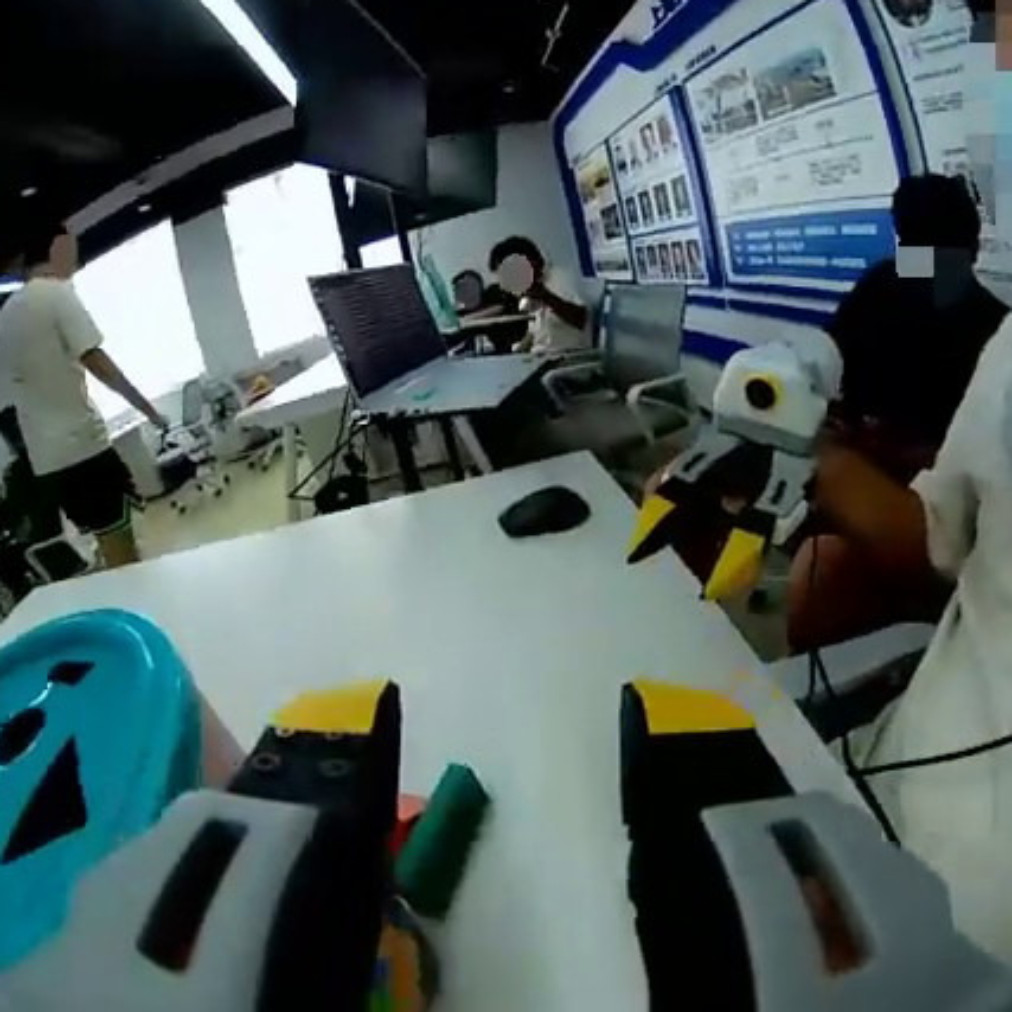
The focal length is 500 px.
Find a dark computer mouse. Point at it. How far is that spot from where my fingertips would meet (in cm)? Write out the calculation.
Where the fingertips would meet: pixel (489, 659), depth ~ 12.4 cm
Dark computer mouse: pixel (551, 510), depth ~ 54.3 cm
Forward = object depth - fingertip depth = 54.3 - 12.4 = 41.9 cm
Right of the fingertips ~ 6.0 cm
Down from the fingertips ~ -0.3 cm
Distance = sqrt(forward**2 + right**2 + down**2) = sqrt(41.9**2 + 6.0**2 + (-0.3)**2) = 42.3 cm
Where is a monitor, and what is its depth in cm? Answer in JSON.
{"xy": [361, 107], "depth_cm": 65.0}
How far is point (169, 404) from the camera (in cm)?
418.0
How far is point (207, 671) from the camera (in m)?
0.415
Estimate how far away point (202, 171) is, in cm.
340.6
